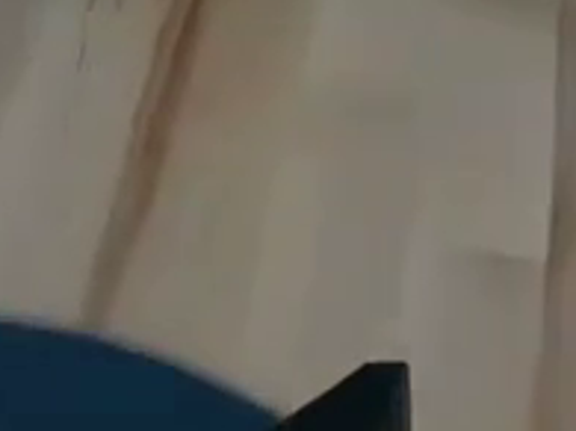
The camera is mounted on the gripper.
Along the camera's viewing axis, point (420, 187) is 32.8 cm out.
Between point (131, 4) and point (417, 187), the distance is 13.1 cm.
For point (417, 187) versus point (131, 4), closer to the camera is point (417, 187).
Looking at point (376, 125) and point (515, 388), the one further back is point (376, 125).
Along the camera's viewing axis, point (13, 72) is 35.9 cm out.
